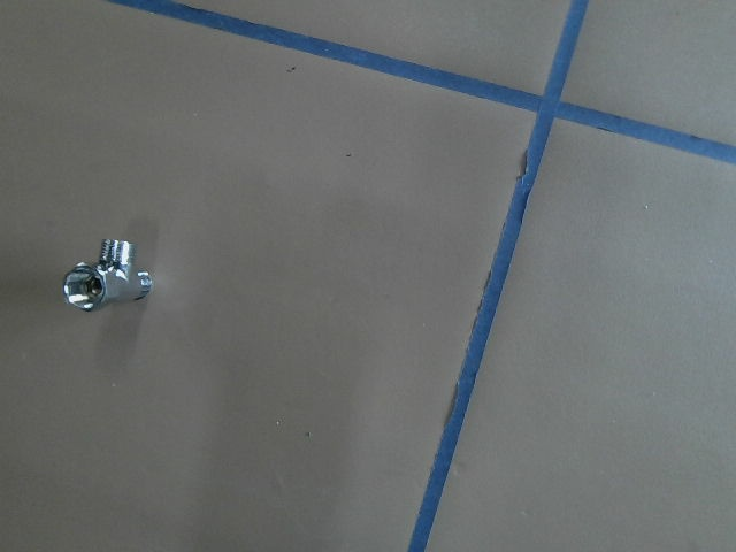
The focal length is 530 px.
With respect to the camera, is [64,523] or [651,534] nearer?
[651,534]

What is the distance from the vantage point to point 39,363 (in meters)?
0.349

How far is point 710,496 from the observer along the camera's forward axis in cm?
32.1

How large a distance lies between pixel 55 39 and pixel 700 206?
1.378 feet

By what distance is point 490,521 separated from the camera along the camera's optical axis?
1.083 ft

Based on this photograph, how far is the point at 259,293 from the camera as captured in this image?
1.110 feet

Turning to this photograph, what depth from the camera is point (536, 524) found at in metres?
0.328

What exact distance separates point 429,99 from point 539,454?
230mm

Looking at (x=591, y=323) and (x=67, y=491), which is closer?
(x=591, y=323)

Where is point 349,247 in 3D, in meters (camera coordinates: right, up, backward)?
(-0.013, 0.017, -0.334)

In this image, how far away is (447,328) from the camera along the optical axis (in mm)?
330

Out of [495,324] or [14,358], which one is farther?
[14,358]

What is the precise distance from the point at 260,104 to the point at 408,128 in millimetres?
95

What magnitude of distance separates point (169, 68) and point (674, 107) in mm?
314

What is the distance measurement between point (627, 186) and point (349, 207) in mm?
170

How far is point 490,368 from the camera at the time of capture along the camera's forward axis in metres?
0.329

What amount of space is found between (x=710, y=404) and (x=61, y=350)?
410 mm

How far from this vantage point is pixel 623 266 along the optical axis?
32.3 cm

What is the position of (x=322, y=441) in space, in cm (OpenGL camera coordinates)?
(-3.0, -10.6, -33.7)

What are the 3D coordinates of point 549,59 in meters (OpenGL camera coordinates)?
(0.109, 0.131, -0.324)

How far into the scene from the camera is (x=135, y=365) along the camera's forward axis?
1.131 feet
